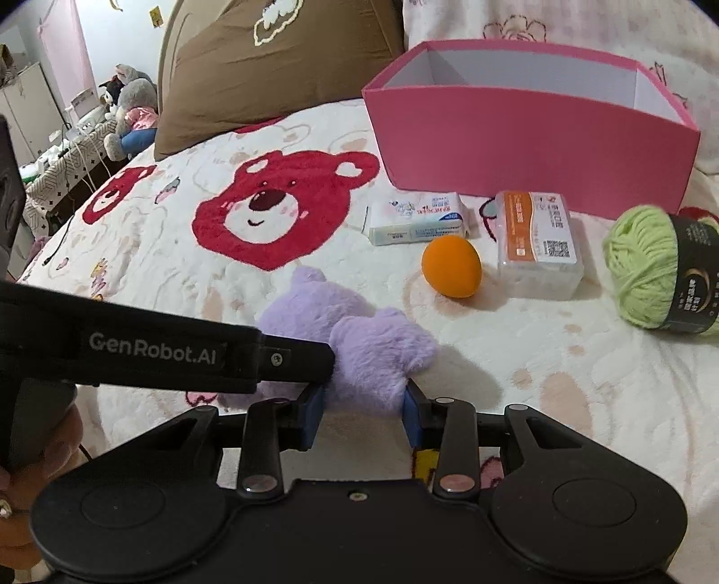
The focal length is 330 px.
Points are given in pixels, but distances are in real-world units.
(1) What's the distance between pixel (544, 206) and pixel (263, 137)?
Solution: 48.0cm
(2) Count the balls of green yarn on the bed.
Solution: There is one ball of green yarn.
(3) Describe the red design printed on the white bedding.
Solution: The white bedding is printed with red cartoon bear faces.
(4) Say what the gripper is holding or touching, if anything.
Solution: The gripper is holding a fuzzy light purple object that looks like a plush toy.
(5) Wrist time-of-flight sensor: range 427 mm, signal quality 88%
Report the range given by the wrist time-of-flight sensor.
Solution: The wrist time-of-flight sensor gives a range of 427 mm.
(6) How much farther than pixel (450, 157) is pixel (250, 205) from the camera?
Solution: 10.0cm
